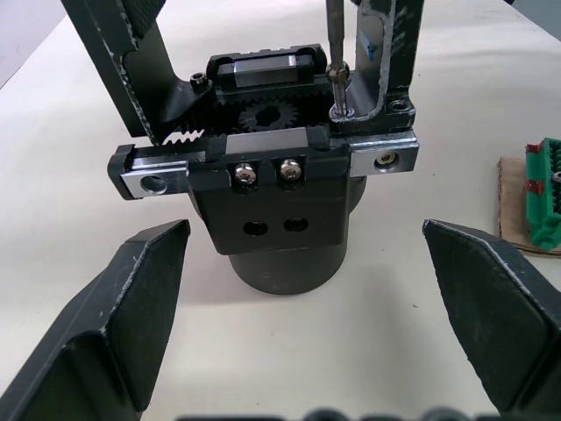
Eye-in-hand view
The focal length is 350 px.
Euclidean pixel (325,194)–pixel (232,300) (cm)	6.7
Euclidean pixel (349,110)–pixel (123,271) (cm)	6.1
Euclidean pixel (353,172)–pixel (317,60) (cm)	4.0
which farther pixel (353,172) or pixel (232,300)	pixel (232,300)
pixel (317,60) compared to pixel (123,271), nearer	pixel (123,271)
